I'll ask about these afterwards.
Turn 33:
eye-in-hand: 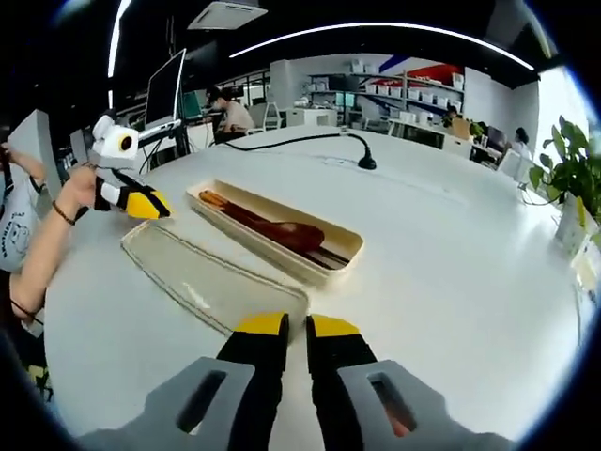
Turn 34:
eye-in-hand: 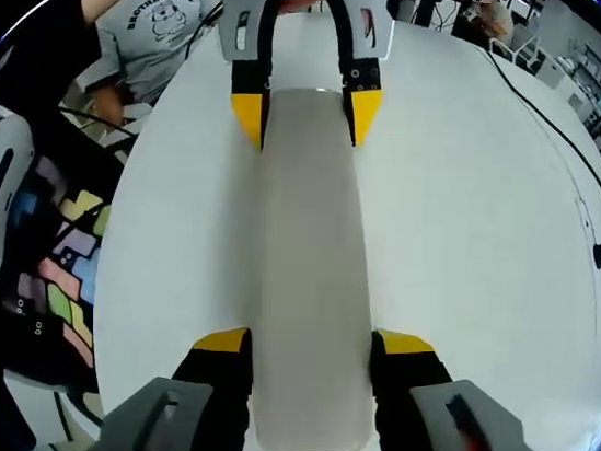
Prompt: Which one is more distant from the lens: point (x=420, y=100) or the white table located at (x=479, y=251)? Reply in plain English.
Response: Checking point (x=420, y=100) against the white table located at (x=479, y=251), the farther from the camera turns out to be point (x=420, y=100).

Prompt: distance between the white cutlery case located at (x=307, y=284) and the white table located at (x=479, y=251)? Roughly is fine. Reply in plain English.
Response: In the real scene, the white cutlery case located at (x=307, y=284) and the white table located at (x=479, y=251) are separated by 132 millimeters, point to point.

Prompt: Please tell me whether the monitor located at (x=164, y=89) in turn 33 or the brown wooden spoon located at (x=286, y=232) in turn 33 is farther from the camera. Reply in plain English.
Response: Depth comparison of the monitor located at (x=164, y=89) in turn 33 and the brown wooden spoon located at (x=286, y=232) in turn 33: the farther is the monitor.

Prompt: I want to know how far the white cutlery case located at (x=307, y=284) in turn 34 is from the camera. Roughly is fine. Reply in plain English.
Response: The white cutlery case located at (x=307, y=284) in turn 34 is at a depth of 102 millimeters.

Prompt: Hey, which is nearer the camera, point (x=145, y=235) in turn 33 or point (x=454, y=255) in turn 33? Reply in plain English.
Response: Between point (x=145, y=235) in turn 33 and point (x=454, y=255) in turn 33, the one more in the foreground is point (x=454, y=255) in turn 33.

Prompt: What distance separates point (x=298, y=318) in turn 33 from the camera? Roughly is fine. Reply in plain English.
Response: The z-distance from the camera to point (x=298, y=318) in turn 33 is 119 millimeters.

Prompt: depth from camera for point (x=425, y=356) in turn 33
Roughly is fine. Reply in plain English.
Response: The depth at point (x=425, y=356) in turn 33 is 87 millimeters.

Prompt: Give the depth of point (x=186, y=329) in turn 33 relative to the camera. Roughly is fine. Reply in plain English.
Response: The distance between the lens and point (x=186, y=329) in turn 33 is 109 millimeters.

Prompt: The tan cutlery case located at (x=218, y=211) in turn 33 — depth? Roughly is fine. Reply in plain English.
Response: The camera sees the tan cutlery case located at (x=218, y=211) in turn 33 at a depth of 206 millimeters.

